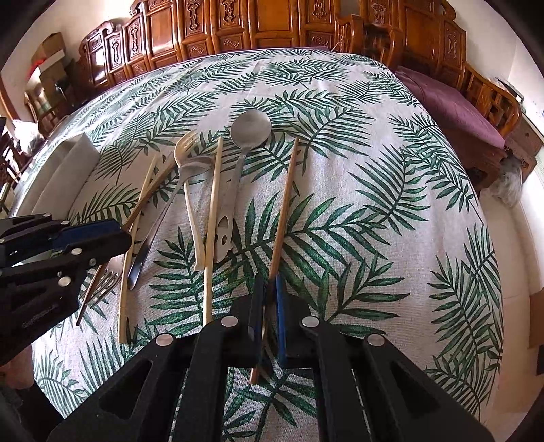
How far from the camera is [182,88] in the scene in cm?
31.6

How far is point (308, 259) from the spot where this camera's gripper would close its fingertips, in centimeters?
3.0

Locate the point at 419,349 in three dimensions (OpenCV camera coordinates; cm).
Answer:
(10.0, 8.1, 9.7)

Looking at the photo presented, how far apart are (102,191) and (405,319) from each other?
32.4 cm

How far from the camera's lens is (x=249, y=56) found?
0.39 m

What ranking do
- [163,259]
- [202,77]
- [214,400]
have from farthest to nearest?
[202,77], [163,259], [214,400]

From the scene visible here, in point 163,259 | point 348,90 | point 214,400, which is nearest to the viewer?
point 214,400

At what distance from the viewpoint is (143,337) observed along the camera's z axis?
114mm

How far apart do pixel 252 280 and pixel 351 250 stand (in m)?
0.07

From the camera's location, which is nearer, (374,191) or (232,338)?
(232,338)

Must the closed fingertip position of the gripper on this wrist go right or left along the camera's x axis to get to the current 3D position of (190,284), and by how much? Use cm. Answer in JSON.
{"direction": "left", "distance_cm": 5.6}

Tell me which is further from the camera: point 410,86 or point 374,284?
point 410,86

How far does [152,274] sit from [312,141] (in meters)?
0.19

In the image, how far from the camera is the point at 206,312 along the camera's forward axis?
0.12 meters

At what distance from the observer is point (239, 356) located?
0.07 m

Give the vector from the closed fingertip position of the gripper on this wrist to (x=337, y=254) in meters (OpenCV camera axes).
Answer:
(0.044, -0.020, 0.007)

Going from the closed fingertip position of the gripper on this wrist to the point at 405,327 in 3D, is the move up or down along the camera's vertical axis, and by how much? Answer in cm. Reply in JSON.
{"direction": "down", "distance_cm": 2.8}

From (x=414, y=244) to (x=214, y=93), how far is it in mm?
336

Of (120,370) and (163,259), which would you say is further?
(163,259)

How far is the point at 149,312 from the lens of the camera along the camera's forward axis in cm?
12.4

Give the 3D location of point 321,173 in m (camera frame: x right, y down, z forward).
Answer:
(0.043, -0.048, 0.173)

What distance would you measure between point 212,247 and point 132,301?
0.08 metres

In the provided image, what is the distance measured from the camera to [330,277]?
0.424ft

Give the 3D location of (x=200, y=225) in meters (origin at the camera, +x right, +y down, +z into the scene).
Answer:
(-0.054, -0.003, 0.156)

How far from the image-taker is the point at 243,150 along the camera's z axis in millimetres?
192

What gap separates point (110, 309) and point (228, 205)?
13.4 centimetres

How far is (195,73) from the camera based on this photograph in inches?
14.15
